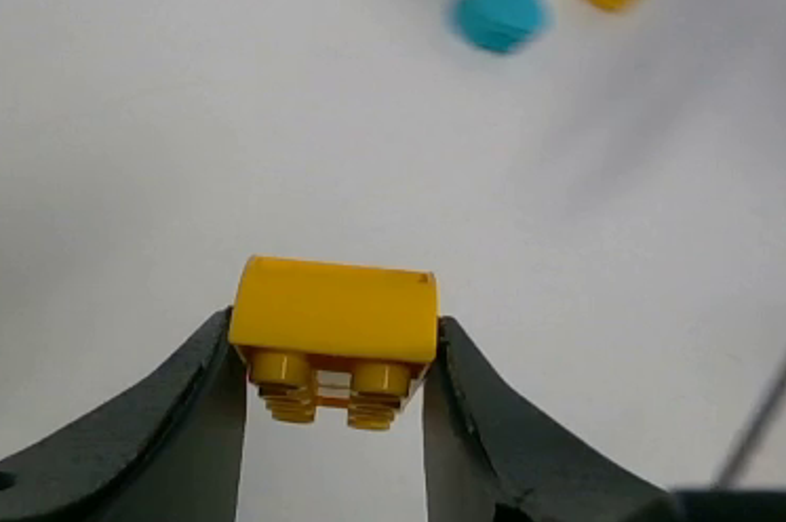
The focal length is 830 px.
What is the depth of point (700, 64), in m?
0.71
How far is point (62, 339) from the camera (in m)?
0.38
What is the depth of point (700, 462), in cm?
56.2
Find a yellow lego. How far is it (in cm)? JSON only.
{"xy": [327, 333], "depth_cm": 12.6}
